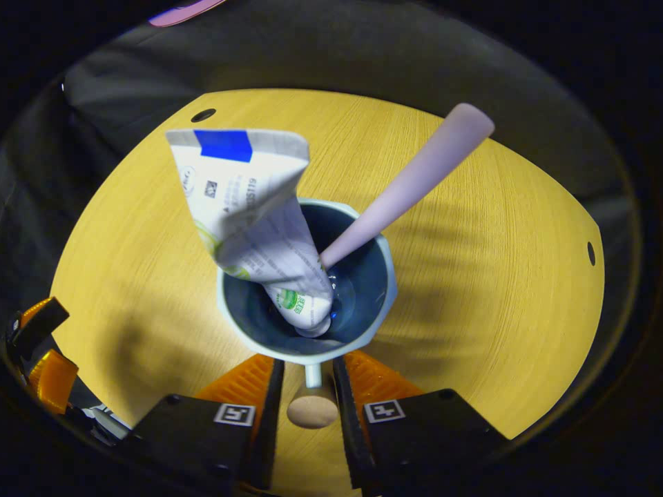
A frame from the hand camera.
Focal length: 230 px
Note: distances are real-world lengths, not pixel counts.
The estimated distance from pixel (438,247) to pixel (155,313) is 324 mm.
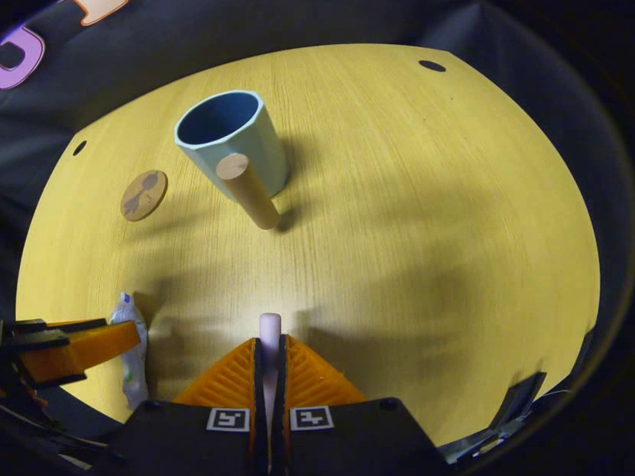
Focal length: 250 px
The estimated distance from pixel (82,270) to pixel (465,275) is 464 mm.
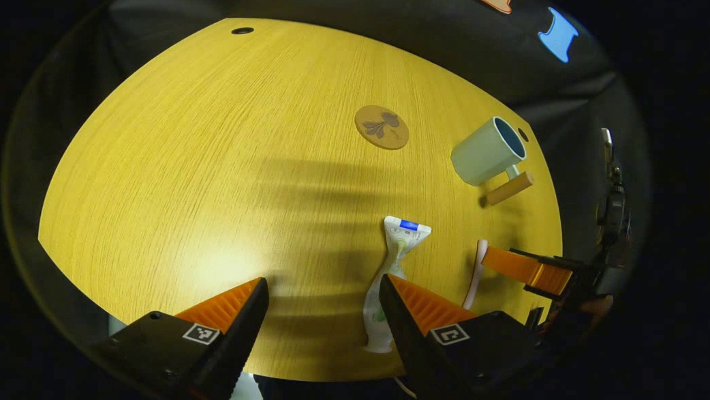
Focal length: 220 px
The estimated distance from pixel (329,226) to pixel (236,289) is 109 mm.
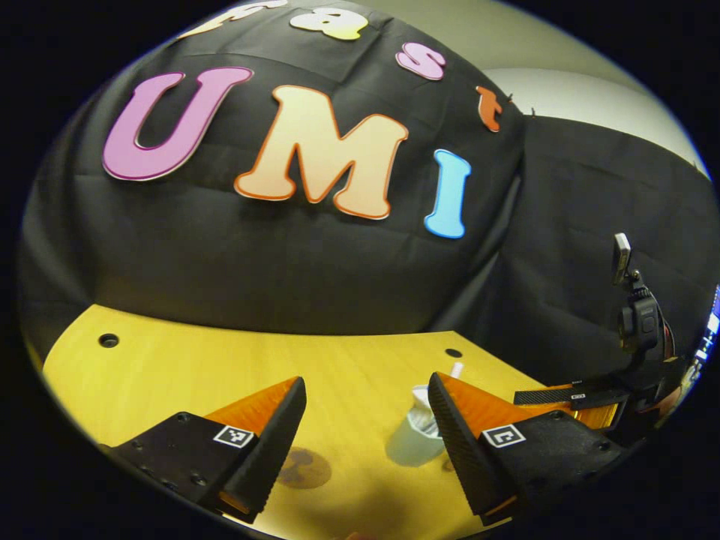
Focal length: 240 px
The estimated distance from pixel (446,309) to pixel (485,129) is 732 mm.
